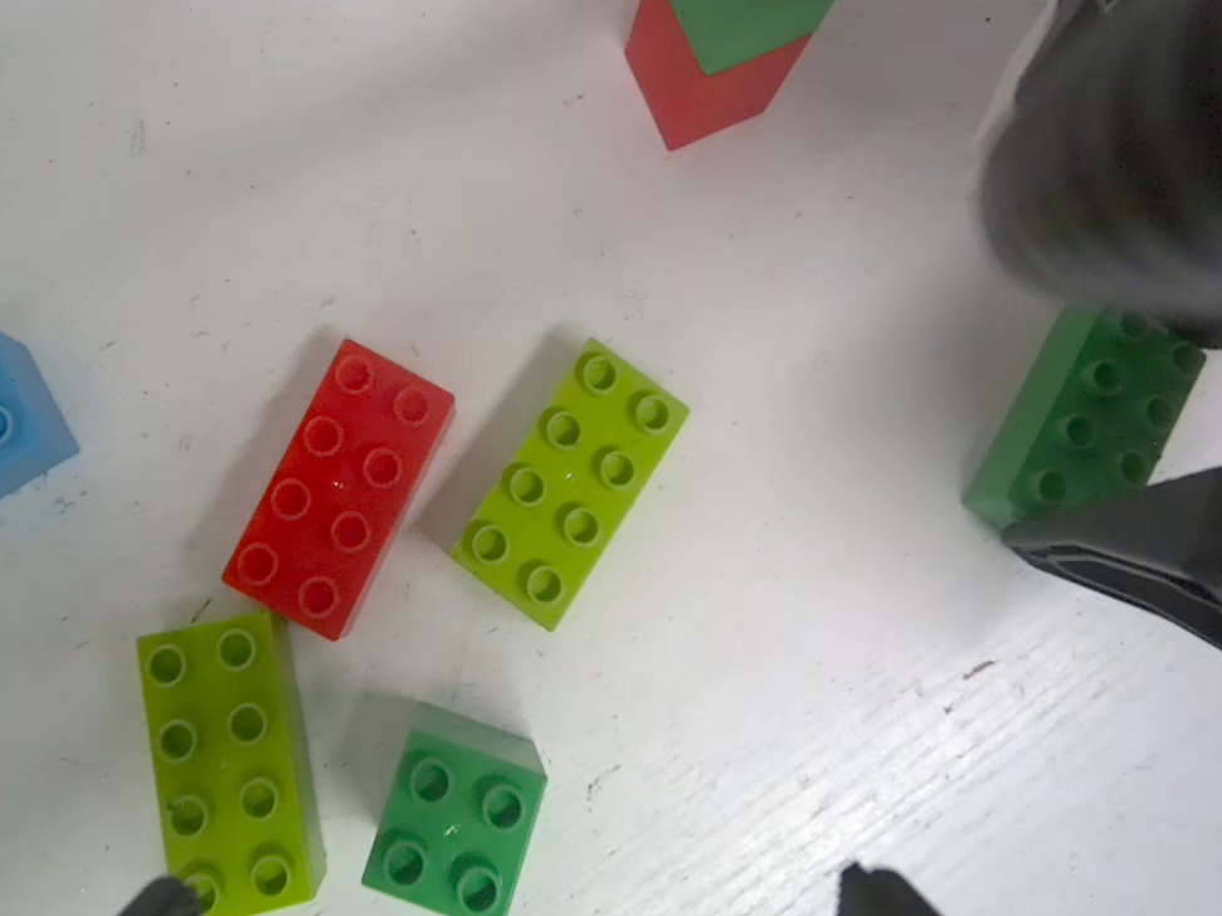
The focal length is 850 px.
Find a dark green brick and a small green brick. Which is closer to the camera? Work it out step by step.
Dark green brick: pixel (1081, 420), depth ≈ 21.7 cm
Small green brick: pixel (456, 819), depth ≈ 18.0 cm
Depths: 18.0 < 21.7
Closer: small green brick
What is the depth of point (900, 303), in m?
0.24
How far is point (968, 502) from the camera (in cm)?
23.4
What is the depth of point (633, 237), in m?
0.24
